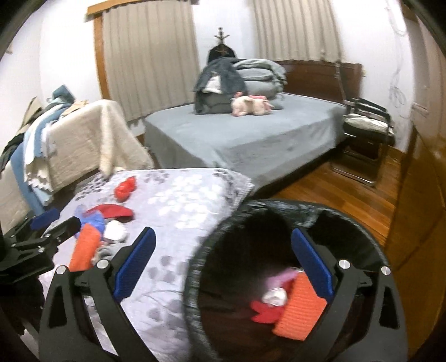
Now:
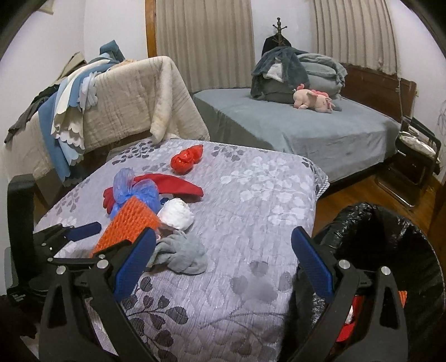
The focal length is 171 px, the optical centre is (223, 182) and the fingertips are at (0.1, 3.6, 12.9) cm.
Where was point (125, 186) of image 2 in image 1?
[82, 217]
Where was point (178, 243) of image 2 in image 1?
[114, 248]
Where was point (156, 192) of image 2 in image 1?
[102, 218]
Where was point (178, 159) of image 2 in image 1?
[117, 191]
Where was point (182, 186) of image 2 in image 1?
[119, 211]
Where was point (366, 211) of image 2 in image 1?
[258, 208]
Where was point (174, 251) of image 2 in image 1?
[111, 253]
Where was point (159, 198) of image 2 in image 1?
[105, 222]
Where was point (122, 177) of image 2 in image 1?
[78, 211]
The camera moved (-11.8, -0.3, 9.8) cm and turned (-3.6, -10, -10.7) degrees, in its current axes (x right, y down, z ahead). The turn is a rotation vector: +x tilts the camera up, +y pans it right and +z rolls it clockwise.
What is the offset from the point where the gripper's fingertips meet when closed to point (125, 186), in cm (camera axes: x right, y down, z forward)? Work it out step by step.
In image 1: (82, 217)
Lens distortion: too large to triangulate
Depth ≈ 23.2 cm
Right of the camera ≈ -15.0 cm
Down from the camera ≈ 0.7 cm
Offset = (right, down, depth) − fingertips = (-15.0, 0.7, 23.2) − (0.1, 3.6, 12.9) = (-15.1, -2.9, 10.3) cm
Between the fingers? no
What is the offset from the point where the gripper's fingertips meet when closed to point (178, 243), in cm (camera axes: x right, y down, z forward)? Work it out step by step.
In image 1: (114, 248)
Lens distortion: too large to triangulate
Depth ≈ 18.7 cm
Right of the camera ≈ -5.3 cm
Down from the camera ≈ 7.2 cm
Offset = (right, down, depth) − fingertips = (-5.3, 7.2, 18.7) − (0.1, 3.6, 12.9) = (-5.4, 3.6, 5.8) cm
Between the fingers? no
